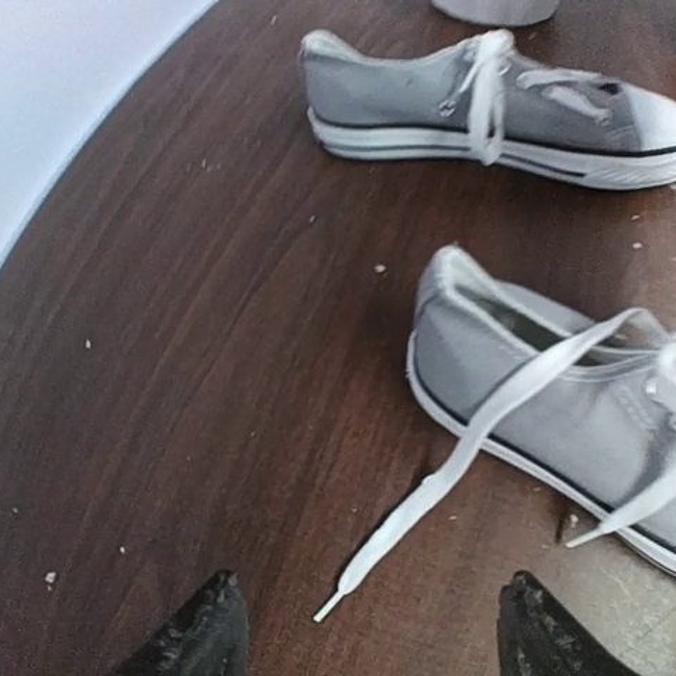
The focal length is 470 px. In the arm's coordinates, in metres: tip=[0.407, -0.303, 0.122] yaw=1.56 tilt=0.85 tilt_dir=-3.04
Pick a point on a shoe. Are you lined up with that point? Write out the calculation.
Shoe: pixel (475, 99)
Going straight down, the gripper lands at: (402, 574)
Error right in the picture ≈ 0.047 m
Error up in the picture ≈ 0.218 m
Picture right, in the arm's axes = (cos(yaw), sin(yaw)) = (cos(1.56), sin(1.56)) = (0.011, 1.000)
Picture up, in the arm's axes = (-sin(yaw), cos(yaw)) = (-1.000, 0.011)
Move = error right × picture right + error up × picture up = 0.047 × (0.011, 1.000) + 0.218 × (-1.000, 0.011) = (-0.217, 0.049) m
Target = tip + move = (0.407, -0.303) + (-0.217, 0.049) = (0.190, -0.254) m
Length of the move = √((-0.217)² + 0.049²) = 0.222 m
Lined up (within 0.02 m)? 0.222 ≥ 0.02, so no
